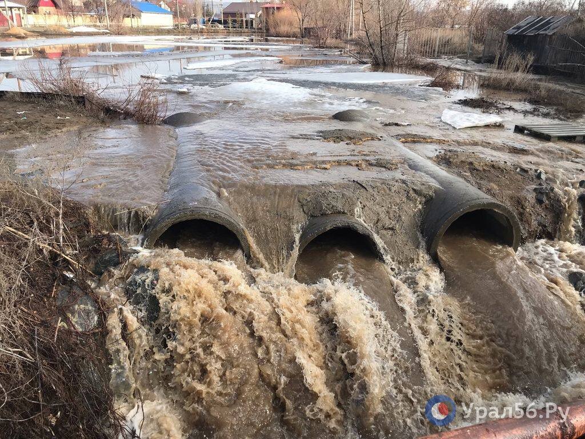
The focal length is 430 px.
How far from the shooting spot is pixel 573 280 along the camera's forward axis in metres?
5.37

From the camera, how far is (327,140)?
26.3 feet

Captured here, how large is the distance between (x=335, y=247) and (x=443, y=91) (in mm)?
12035

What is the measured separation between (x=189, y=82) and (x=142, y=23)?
4994cm

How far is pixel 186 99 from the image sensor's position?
12219 millimetres

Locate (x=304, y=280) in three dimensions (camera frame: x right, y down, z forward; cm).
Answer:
(13, 69, 491)

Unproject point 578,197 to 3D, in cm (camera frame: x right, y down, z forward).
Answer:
(436, -34, 656)

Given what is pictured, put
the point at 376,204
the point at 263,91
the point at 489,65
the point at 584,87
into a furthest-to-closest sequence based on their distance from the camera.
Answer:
the point at 489,65, the point at 584,87, the point at 263,91, the point at 376,204

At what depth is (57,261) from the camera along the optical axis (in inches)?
160

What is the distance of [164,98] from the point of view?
10609 mm

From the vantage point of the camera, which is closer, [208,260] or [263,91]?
[208,260]

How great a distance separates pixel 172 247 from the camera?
4.93 metres

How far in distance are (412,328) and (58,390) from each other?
3.26 metres

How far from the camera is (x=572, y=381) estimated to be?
13.8ft

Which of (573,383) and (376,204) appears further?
(376,204)

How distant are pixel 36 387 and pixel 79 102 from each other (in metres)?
9.23

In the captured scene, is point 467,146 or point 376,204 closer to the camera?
point 376,204

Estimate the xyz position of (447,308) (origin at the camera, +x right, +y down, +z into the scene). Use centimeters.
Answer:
(175, 100, 485)

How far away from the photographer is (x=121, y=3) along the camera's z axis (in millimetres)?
52844

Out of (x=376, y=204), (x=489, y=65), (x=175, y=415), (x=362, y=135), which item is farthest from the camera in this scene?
(x=489, y=65)

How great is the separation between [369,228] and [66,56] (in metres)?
21.7

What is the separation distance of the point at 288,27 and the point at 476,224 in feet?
152

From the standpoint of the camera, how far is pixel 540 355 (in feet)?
14.4
